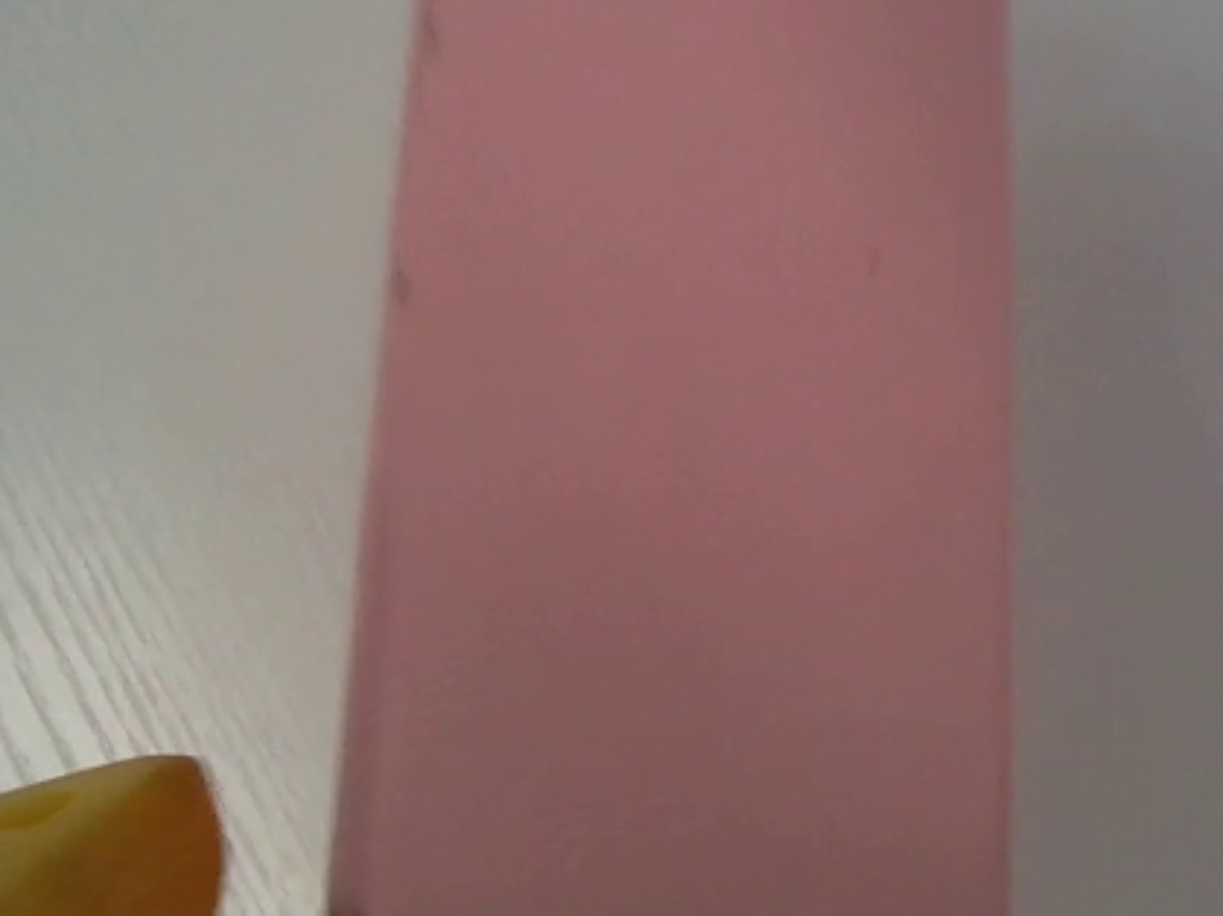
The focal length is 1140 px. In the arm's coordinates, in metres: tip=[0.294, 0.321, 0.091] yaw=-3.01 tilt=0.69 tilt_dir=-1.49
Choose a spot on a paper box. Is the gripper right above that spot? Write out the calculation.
Paper box: pixel (707, 401)
Spot straight below the gripper: (781, 801)
Error right in the picture ≈ -0.005 m
Error up in the picture ≈ 0.029 m
Picture right, in the arm's axes = (cos(yaw), sin(yaw)) = (cos(-3.01), sin(-3.01)) = (-0.991, -0.131)
Picture up, in the arm's axes = (-sin(yaw), cos(yaw)) = (0.131, -0.991)
Move = error right · picture right + error up · picture up = -0.005 · (-0.991, -0.131) + 0.029 · (0.131, -0.991) = (0.009, -0.028) m
New position = tip + move = (0.294, 0.321) + (0.009, -0.028) = (0.303, 0.293) m
Length of the move = √(0.009² + (-0.028)²) = 0.029 m
Lined up (within 0.02 m)? 0.029 ≥ 0.02, so no
